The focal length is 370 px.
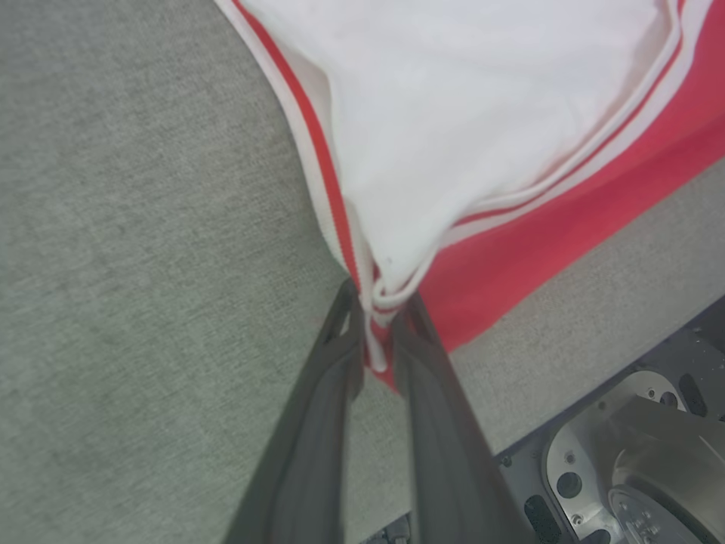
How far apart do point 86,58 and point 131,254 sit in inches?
2.45

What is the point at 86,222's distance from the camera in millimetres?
117

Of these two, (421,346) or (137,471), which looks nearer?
(421,346)

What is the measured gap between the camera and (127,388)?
12.2 cm

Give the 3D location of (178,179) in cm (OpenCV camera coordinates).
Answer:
(-5.7, -2.9, 11.9)

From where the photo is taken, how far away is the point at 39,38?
11.3cm

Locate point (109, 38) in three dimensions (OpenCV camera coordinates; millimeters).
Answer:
(-79, -73, 115)

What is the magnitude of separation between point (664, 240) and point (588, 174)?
50 millimetres

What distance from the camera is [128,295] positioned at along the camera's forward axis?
0.393 ft

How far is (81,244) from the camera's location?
4.60 inches

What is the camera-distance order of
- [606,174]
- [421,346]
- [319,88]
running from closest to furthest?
1. [421,346]
2. [319,88]
3. [606,174]

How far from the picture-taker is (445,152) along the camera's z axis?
12.7 cm

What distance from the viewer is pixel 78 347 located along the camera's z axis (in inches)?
4.69

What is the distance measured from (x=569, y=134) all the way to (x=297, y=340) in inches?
5.00

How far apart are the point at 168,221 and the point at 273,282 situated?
0.122 ft

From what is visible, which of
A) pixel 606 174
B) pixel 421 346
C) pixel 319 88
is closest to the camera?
pixel 421 346

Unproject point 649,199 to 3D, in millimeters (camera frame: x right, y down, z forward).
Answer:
(123, -31, 145)

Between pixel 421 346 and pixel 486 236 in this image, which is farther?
pixel 486 236

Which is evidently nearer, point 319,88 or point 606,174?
point 319,88

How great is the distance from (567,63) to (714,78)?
0.075 metres

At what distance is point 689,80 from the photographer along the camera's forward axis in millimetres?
139

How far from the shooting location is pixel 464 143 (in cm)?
12.8

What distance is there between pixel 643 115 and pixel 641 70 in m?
0.019
